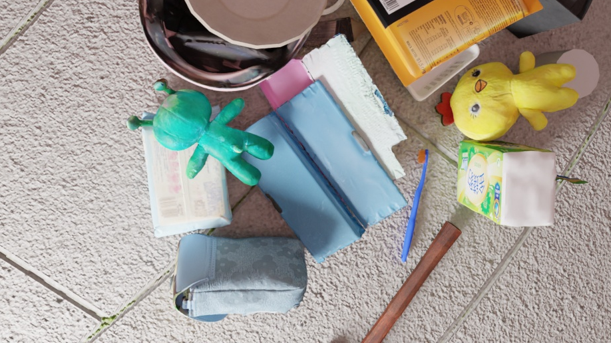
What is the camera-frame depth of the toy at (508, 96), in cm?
91.8
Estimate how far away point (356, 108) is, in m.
0.878
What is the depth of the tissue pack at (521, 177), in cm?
89.9
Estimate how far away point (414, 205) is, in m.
0.957
